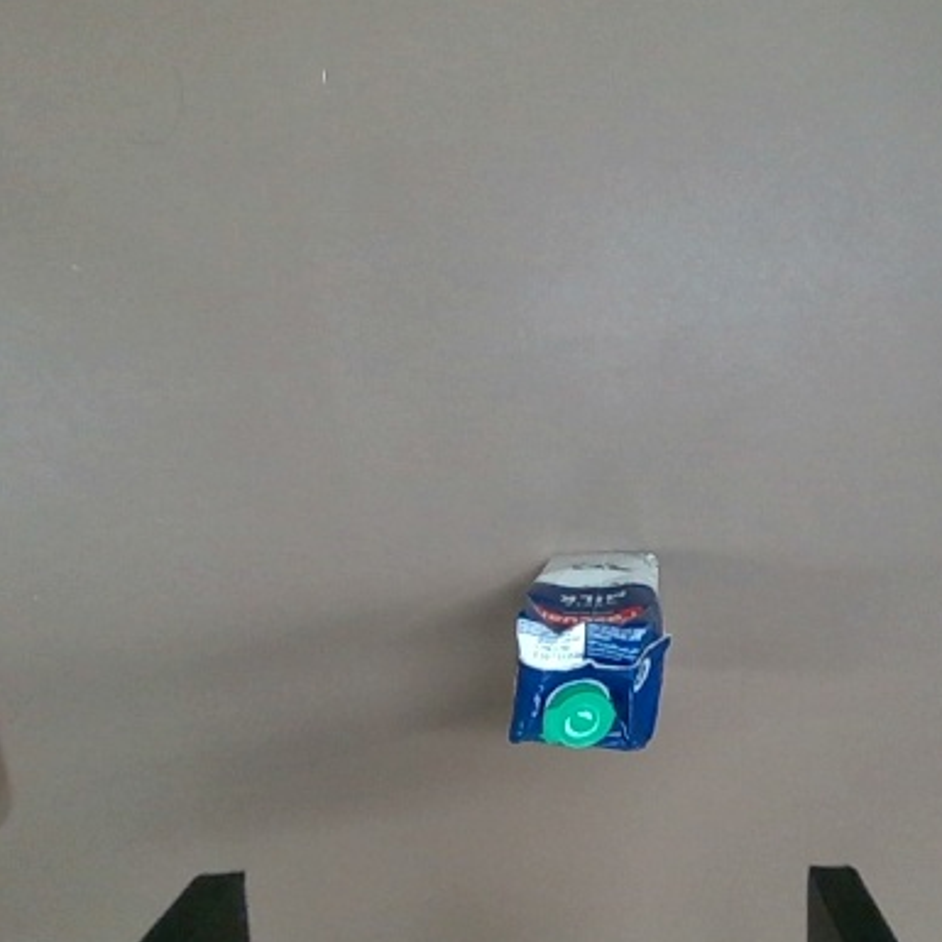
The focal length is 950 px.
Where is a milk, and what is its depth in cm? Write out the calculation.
Position in the image: (585, 654)
Edge pixels: (517, 644), (666, 654)
Size in the image = √((666 - 517)² + (654 - 644)²) = 149 px
Physical size ≈ 7.5 cm
Distance = focal length × physical size / size in the image = 950 × 7.5 / 149 = 47.8 cm
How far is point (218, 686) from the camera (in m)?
0.65
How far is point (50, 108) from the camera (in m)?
0.60
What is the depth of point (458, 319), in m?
0.62
